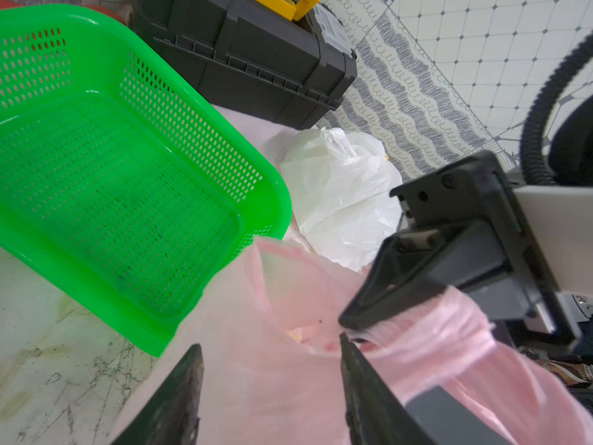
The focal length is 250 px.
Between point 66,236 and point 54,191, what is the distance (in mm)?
55

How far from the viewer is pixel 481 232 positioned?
0.420 ft

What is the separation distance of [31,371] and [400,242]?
13.30 inches

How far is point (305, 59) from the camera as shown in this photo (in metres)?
0.449

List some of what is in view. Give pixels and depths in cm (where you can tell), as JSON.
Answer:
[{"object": "pink bag", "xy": [268, 385]}, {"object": "white bag", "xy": [338, 193], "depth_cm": 43.0}, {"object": "black toolbox", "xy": [249, 77], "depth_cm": 43.4}, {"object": "green basket", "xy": [76, 277], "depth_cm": 18.8}]

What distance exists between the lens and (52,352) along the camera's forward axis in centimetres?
22.5

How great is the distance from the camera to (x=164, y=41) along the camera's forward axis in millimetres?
336

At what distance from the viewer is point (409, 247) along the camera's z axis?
162mm

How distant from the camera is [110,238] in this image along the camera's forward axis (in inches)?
11.29

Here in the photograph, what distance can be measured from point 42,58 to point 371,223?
495mm

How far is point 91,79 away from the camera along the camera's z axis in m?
0.325

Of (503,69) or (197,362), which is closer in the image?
(197,362)

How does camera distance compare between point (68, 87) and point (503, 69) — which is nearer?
point (68, 87)

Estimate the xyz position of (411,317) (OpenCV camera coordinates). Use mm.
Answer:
(51, 39, 118)

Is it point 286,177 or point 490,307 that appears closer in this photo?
point 490,307

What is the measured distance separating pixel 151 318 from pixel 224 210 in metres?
0.180

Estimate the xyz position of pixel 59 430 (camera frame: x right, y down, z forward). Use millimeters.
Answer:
(-217, 178, 212)

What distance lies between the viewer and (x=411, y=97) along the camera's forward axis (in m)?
0.622
